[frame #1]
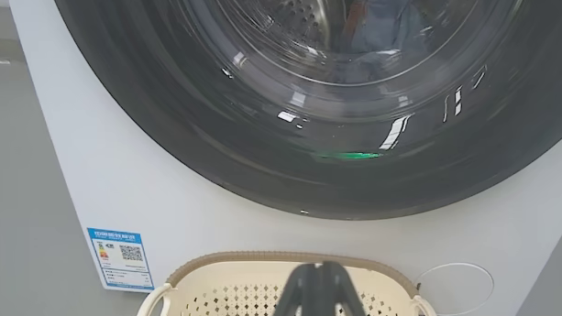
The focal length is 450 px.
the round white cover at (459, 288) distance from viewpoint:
21 in
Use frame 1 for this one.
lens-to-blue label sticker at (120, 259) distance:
23 in
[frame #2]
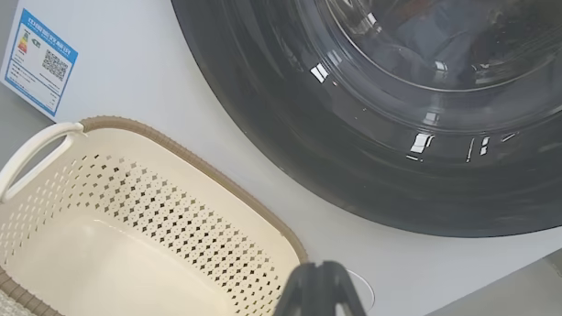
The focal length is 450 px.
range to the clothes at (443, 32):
15 in
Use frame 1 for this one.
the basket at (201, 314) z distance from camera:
20 in
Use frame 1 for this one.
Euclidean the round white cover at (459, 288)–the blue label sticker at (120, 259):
17 in
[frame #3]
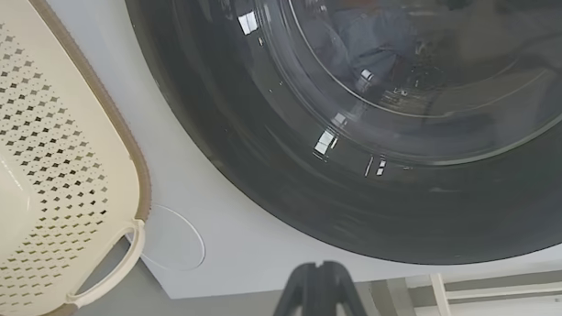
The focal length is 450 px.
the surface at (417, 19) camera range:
15 in
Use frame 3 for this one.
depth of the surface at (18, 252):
18 in
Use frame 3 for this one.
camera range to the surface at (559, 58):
13 in
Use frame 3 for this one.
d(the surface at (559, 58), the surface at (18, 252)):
21 in
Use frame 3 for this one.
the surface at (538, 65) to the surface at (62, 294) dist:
17 in
